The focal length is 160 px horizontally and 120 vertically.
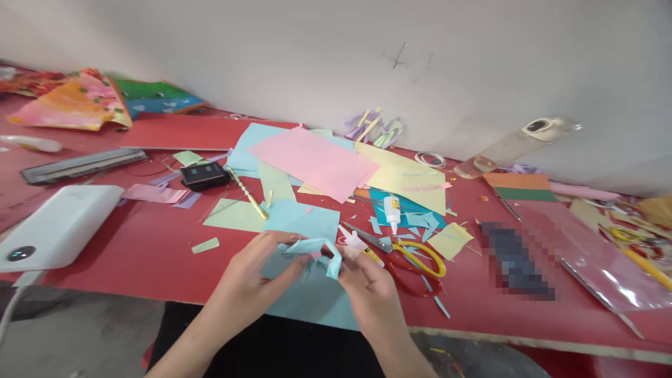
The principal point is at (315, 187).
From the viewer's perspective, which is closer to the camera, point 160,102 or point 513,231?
point 513,231

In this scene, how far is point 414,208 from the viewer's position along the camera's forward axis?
37.5cm

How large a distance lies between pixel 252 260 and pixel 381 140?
0.515 metres

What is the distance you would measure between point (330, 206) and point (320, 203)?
0.023m

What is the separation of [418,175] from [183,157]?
580 millimetres

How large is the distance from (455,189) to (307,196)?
425 mm

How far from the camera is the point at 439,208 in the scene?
0.395 m

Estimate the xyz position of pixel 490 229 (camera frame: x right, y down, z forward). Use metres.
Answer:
(0.377, 0.121, 0.355)

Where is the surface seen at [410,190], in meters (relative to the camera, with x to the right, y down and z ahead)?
(0.236, 0.010, 0.410)

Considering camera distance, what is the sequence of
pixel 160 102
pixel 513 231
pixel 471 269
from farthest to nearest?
pixel 160 102 → pixel 513 231 → pixel 471 269

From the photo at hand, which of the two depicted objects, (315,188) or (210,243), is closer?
(210,243)

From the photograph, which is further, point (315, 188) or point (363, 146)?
point (363, 146)

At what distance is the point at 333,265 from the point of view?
0.592ft

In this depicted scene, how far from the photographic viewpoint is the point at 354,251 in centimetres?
20.4

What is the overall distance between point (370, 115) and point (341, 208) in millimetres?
357

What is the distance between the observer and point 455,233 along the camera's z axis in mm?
350

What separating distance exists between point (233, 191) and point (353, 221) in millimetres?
244

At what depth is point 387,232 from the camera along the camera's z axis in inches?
12.65

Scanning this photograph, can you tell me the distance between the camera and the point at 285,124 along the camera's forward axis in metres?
0.483

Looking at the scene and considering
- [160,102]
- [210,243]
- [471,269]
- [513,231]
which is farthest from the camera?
[160,102]

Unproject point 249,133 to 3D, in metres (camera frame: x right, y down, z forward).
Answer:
(-0.168, -0.181, 0.418)

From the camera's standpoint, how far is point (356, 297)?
0.171 meters

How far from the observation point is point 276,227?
0.941 ft
